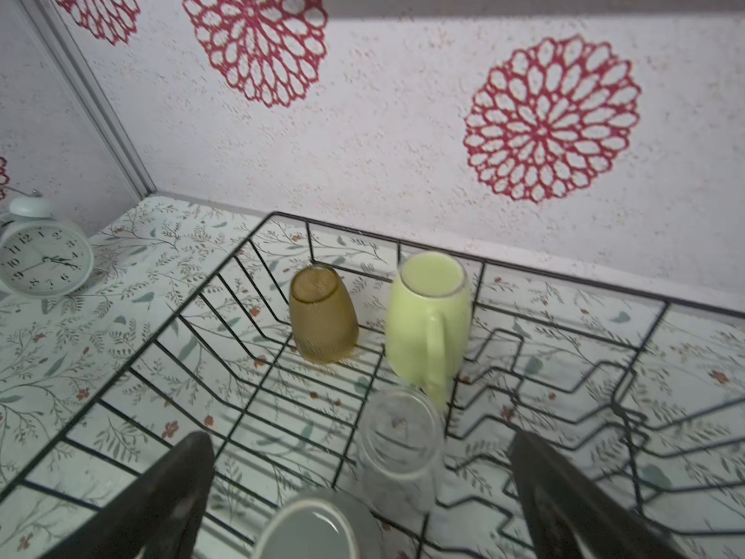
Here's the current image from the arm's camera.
Consider two claims. First: the white twin-bell alarm clock is farther from the lens than the lime-green mug. Second: the lime-green mug is farther from the lens than the white twin-bell alarm clock. Which one is wrong, the second claim or the first claim? The second claim
If the arm adds an item to the right end of the row formed by the white twin-bell alarm clock and the lime-green mug, which one does it go next to, the lime-green mug or the white twin-bell alarm clock? The lime-green mug
Starting at the middle of the photo, does the path to the white twin-bell alarm clock head away from or towards the left border? Towards
Which fits the blank to make this true, closer to or farther from: 'the white twin-bell alarm clock is ___ the camera than the lime-green mug'? Farther from
